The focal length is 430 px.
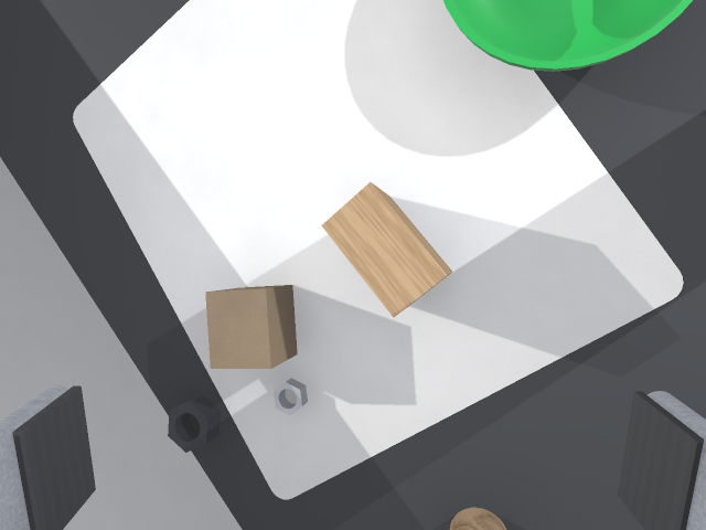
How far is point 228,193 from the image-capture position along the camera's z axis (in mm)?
253

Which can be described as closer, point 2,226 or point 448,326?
point 448,326

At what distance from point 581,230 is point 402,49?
12.8 centimetres

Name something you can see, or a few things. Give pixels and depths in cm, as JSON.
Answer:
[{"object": "block", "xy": [386, 248], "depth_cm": 18.2}, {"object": "nut", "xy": [284, 402], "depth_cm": 24.1}]

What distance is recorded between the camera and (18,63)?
11.65 inches

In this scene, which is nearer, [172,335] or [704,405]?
[704,405]

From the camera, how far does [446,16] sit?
21.8 centimetres

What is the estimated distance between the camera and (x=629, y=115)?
197 mm

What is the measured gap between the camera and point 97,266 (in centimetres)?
28.0

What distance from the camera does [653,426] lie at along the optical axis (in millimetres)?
79

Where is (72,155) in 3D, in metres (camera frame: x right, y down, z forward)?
(-0.185, -0.072, 0.285)

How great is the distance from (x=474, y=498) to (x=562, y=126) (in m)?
0.188

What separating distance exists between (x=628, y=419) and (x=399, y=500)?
0.391 ft

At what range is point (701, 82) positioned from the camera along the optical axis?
0.189 metres

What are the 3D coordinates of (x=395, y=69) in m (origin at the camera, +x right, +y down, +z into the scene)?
(0.022, -0.102, 0.226)

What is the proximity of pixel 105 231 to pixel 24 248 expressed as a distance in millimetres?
566

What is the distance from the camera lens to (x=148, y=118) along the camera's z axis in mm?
268
